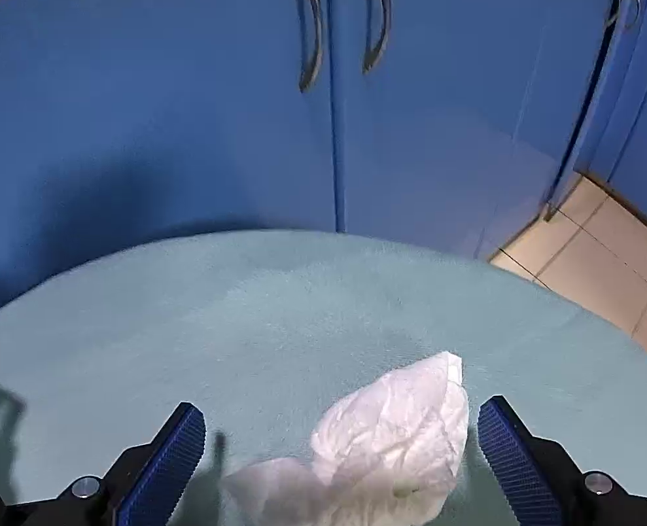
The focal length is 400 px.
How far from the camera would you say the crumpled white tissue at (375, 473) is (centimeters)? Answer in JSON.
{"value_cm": 10.4}
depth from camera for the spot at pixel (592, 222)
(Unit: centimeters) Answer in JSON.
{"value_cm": 102.4}
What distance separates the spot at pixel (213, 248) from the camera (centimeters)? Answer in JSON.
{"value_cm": 20.1}
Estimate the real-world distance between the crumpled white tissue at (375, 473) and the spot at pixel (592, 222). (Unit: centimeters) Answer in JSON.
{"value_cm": 123.5}
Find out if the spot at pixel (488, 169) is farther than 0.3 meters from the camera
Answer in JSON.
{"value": true}
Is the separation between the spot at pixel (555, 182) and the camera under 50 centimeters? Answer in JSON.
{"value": false}
